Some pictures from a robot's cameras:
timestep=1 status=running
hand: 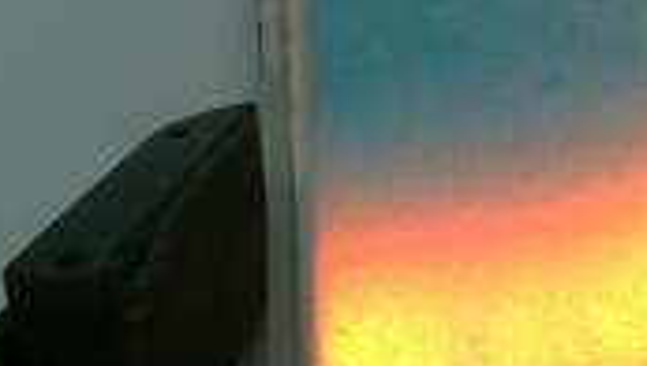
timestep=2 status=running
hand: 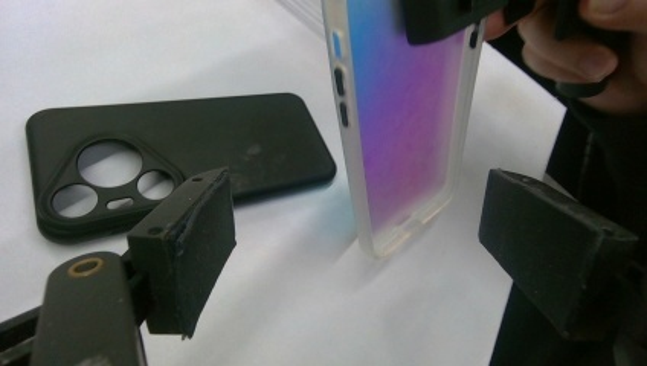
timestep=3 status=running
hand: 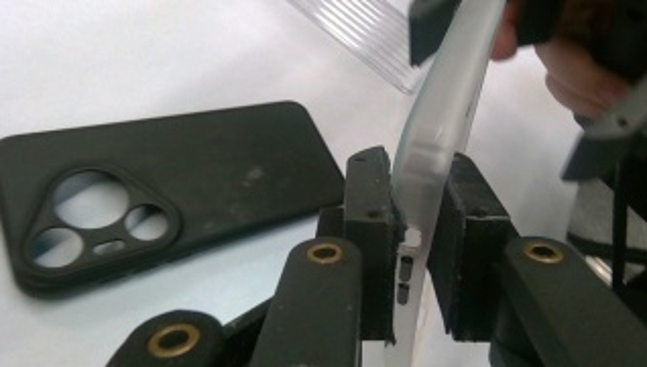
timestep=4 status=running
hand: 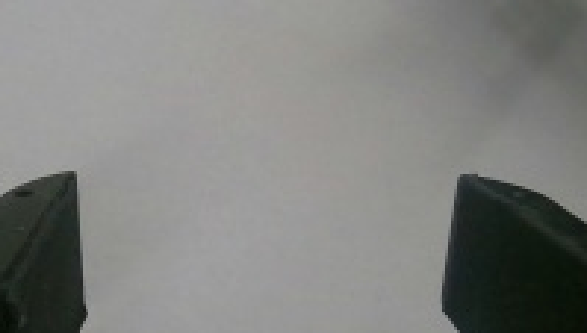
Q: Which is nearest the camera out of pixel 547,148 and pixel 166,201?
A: pixel 166,201
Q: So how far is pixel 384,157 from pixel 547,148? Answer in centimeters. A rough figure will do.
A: 11 cm
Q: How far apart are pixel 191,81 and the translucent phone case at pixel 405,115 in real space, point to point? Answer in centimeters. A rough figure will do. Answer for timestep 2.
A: 16 cm
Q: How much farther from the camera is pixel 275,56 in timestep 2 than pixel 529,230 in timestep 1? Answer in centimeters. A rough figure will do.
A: 19 cm
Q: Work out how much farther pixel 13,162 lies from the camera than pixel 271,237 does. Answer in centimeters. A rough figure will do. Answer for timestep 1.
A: 3 cm
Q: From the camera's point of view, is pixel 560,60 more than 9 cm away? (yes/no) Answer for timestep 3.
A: yes
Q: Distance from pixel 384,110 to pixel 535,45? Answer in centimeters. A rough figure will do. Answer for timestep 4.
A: 14 cm
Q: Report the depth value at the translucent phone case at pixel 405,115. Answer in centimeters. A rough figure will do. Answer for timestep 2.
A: 14 cm
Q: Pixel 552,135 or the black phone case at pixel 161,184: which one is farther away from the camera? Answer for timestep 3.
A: pixel 552,135
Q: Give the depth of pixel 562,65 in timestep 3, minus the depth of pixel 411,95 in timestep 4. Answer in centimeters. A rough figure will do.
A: -9 cm
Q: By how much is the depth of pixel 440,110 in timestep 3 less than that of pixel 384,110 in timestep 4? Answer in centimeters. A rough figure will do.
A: 18 cm
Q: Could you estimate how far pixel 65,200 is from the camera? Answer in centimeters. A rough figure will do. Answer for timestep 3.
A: 20 cm
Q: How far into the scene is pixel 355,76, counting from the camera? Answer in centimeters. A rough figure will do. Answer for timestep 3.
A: 33 cm
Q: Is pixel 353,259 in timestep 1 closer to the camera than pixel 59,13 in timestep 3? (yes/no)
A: yes
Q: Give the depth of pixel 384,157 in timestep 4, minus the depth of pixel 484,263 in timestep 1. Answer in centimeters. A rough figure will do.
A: 17 cm
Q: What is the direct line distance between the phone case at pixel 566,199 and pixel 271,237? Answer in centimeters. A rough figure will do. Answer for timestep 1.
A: 3 cm
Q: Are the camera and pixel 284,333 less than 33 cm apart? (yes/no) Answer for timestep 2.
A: yes
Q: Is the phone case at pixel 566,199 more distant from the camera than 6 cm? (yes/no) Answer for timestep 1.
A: yes
